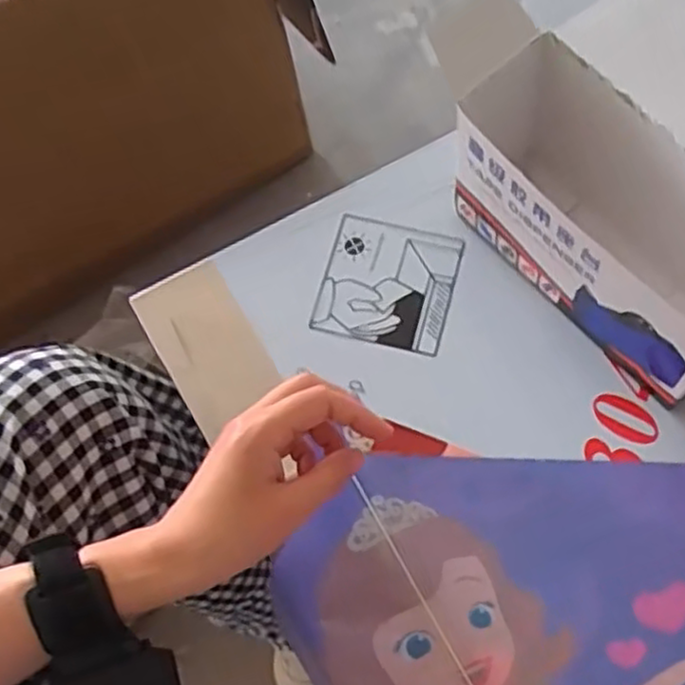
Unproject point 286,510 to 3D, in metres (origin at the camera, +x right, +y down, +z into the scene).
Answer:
(-0.028, 0.089, 0.377)

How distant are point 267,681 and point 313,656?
0.48m

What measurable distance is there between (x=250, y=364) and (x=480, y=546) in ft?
0.68

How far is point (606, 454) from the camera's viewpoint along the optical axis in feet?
1.48

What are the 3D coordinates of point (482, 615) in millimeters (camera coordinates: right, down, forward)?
(85, 167, 416)

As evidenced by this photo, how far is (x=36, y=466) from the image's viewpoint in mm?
416

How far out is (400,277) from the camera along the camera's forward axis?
52.3 centimetres

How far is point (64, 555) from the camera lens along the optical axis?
1.216 feet

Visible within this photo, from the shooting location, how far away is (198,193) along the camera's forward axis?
3.594 feet

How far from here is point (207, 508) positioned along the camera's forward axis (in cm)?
37.0

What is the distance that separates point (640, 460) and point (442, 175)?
247 millimetres

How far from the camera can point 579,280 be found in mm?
442

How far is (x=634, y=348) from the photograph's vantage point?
0.44 m

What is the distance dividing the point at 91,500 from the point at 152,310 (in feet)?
0.50

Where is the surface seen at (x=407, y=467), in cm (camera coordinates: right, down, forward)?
(4.3, 8.2, 46.0)

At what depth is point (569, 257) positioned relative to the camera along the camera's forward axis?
1.428 ft

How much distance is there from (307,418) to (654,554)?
23.1cm

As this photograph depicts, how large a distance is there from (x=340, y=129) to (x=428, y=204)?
0.66m
